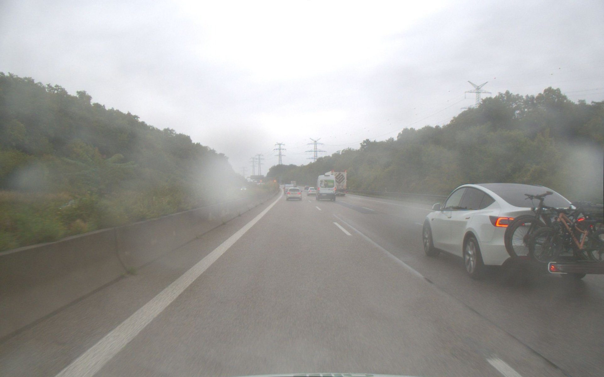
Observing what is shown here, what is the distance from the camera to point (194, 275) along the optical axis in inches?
348

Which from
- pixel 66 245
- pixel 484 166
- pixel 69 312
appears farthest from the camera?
pixel 484 166

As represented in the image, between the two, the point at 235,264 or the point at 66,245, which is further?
the point at 235,264

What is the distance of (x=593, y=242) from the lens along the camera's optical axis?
6.50 metres

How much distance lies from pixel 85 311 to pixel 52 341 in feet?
3.85

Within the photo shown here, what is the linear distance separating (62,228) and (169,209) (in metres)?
5.71

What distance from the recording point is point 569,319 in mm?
6297

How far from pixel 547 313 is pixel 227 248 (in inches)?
313

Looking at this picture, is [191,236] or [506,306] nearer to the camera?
[506,306]

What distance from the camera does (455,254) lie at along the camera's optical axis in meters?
9.77

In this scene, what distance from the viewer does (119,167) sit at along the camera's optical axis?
1330 centimetres

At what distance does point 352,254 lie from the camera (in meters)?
12.0

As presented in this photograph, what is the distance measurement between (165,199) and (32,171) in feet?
173

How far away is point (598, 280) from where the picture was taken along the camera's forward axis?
6260mm

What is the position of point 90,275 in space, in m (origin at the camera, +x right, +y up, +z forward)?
(-3.13, -1.24, 7.34)

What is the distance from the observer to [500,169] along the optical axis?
3915 centimetres

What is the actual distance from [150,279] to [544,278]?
5991 millimetres

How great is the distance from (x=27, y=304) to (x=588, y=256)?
6.73m

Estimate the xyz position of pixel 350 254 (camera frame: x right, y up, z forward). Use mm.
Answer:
(990, -1506, 11632)

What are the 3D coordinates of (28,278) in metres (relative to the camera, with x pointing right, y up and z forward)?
(-3.17, -1.01, 5.77)

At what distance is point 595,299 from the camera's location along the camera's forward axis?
21.0 feet

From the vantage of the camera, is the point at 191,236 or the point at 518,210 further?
the point at 191,236

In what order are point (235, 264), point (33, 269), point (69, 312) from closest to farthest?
point (33, 269), point (69, 312), point (235, 264)
